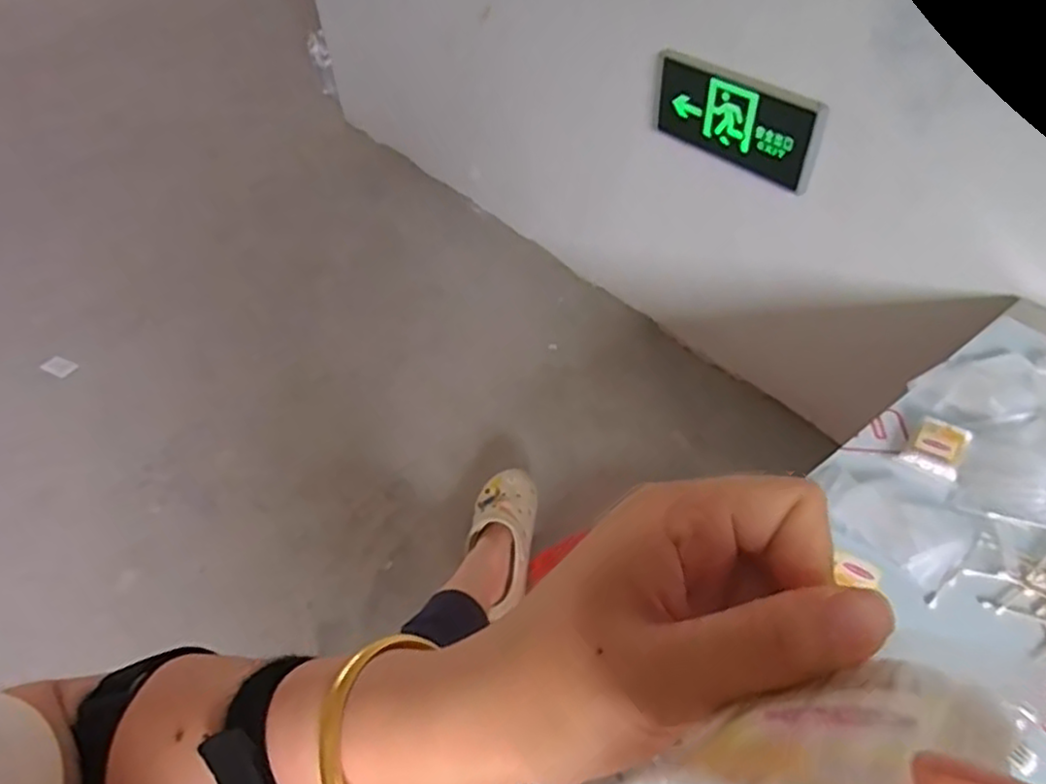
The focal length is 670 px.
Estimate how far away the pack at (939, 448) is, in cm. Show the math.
Opposite edges: (899, 454), (957, 476)
Actual size: about 6.9 cm
Apparent size = sqrt((957 - 899)^2 + (476 - 454)^2) = 62 px
Depth = focal length * actual size / apparent size = 670 * 6.9 / 62 = 74.6 cm
